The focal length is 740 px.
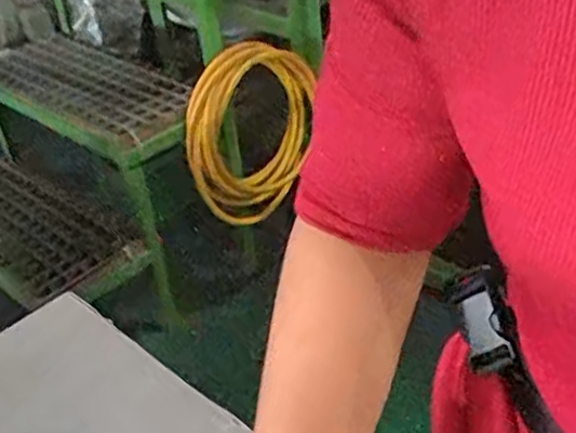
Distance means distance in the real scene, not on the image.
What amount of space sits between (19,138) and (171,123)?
2.267ft

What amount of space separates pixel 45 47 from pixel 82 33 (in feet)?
0.61

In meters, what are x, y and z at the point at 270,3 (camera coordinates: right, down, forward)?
(-0.040, -0.495, 1.725)

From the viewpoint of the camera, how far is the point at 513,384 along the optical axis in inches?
14.63

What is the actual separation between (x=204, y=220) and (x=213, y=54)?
367mm

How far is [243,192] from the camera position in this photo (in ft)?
5.65

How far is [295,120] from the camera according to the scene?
72.01 inches

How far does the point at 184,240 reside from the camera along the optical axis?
163.3 centimetres

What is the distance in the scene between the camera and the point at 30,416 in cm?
74.3

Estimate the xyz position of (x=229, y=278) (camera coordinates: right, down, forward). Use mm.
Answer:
(-134, 142, 1693)

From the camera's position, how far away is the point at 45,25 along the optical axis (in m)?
2.52

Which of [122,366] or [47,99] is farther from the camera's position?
[47,99]

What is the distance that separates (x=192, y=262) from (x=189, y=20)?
1129 mm

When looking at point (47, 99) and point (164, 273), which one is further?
point (47, 99)

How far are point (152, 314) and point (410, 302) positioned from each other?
1.23m

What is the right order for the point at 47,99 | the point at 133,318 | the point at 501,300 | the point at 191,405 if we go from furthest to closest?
the point at 47,99 → the point at 133,318 → the point at 191,405 → the point at 501,300

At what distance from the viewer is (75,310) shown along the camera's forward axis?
34.76 inches

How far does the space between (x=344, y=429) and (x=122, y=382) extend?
0.46m

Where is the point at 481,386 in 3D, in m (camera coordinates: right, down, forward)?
(0.103, 0.091, 0.395)

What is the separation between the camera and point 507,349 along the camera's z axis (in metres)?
0.38

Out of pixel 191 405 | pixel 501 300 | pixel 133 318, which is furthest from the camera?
pixel 133 318

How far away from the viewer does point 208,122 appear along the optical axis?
1.57 m

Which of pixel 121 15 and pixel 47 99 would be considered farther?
pixel 121 15
